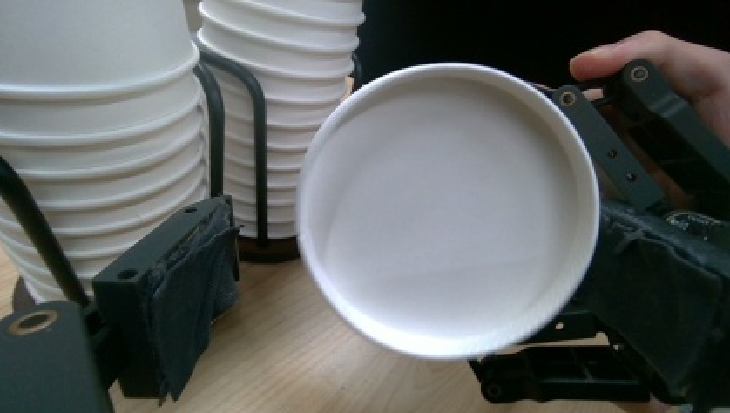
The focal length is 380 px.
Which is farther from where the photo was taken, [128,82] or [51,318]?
[128,82]

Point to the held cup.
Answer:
(453, 211)

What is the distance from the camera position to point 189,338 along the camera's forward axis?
3.09 inches

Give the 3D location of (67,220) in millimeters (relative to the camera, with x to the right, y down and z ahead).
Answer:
(-107, 5, 135)

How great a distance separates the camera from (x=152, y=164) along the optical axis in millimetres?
142

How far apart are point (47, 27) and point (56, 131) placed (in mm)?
30

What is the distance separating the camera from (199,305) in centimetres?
8.2

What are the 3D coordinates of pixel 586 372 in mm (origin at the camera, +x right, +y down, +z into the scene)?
(77, 57, 130)

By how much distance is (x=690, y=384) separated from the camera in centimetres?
6.4

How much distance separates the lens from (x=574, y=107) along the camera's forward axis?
125 millimetres

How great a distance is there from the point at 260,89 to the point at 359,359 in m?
0.156

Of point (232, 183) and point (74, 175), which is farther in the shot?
point (232, 183)

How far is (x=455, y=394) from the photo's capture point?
0.695 feet

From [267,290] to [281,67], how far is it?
13.5cm

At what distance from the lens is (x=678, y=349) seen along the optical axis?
66 millimetres

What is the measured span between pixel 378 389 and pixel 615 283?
15.7 centimetres

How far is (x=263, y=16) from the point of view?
17.3 centimetres

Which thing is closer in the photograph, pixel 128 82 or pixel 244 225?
pixel 128 82
